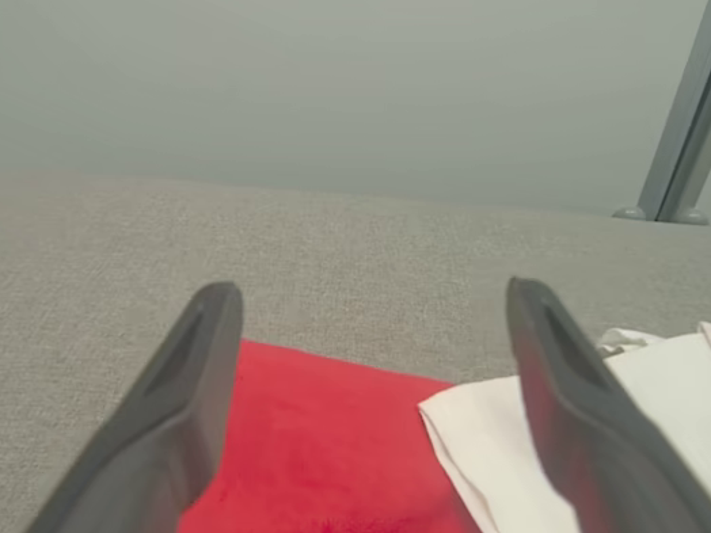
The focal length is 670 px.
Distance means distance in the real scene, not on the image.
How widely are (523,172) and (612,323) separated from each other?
1.401ft

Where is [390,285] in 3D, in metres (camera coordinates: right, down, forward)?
(0.018, 0.010, 0.337)

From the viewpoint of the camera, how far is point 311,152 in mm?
712

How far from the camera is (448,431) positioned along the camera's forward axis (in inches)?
8.73

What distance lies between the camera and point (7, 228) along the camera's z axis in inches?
14.52

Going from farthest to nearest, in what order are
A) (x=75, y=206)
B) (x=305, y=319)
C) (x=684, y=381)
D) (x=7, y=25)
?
(x=7, y=25) → (x=75, y=206) → (x=305, y=319) → (x=684, y=381)

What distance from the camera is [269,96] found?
2.228 ft

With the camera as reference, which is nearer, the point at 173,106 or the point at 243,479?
the point at 243,479

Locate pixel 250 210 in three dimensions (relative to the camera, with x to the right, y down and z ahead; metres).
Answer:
(-0.063, -0.033, 0.405)

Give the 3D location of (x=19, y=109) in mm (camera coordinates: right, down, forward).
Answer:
(-342, -161, 688)

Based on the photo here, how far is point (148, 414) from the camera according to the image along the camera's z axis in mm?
79

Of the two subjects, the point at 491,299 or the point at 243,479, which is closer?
the point at 243,479

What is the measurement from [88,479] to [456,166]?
0.676 metres

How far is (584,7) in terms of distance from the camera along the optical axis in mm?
626

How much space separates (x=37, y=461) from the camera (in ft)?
0.760

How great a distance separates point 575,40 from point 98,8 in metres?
0.462

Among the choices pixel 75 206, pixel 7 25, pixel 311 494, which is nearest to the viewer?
pixel 311 494

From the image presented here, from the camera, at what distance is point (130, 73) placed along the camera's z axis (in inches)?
26.29

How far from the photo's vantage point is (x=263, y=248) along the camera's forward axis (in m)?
0.363

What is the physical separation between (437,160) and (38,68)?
41.4 centimetres

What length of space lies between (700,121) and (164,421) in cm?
76.0

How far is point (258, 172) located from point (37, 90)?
234 millimetres

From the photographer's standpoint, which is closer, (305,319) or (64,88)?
(305,319)
